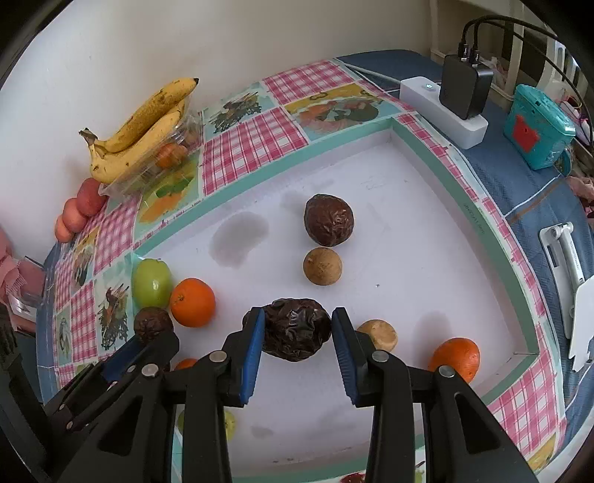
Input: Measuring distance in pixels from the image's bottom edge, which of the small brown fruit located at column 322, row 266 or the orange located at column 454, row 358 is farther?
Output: the small brown fruit
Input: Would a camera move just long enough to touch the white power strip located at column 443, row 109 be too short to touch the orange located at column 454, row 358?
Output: no
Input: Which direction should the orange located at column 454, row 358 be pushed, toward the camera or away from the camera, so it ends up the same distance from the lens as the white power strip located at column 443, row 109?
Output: away from the camera
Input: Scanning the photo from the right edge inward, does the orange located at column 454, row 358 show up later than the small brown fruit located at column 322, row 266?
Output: no
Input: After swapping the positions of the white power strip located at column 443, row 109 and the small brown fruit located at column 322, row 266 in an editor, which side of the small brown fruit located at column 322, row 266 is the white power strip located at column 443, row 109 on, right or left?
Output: left
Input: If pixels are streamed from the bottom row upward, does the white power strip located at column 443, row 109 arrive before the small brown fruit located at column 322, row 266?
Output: no
